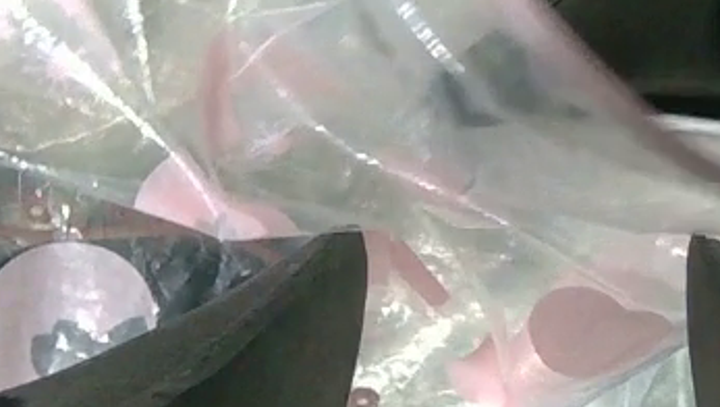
Q: How far does the camera sit from the spot at pixel (611, 59)?
A: 7.9 cm.
Q: Work out how far the spot at pixel (366, 206) is from the camera's viewpoint.
A: 21.4 cm.
Q: Guess how far the spot at pixel (482, 235) is from the lens.
A: 21.9 cm.
Q: Please report the distance between the lens and the spot at pixel (318, 250).
A: 13.5 cm.
Q: Give me the range from the camera to the spot at pixel (712, 360).
A: 11.6 cm.
Q: what's the real distance the spot at pixel (366, 206) to the spot at pixel (194, 156)
A: 3.9 cm.
Q: Can you estimate how far the spot at pixel (611, 59) is from the spot at pixel (482, 235)?
A: 14.2 cm.
Q: what depth is the spot at pixel (164, 183) at
A: 20.6 cm.
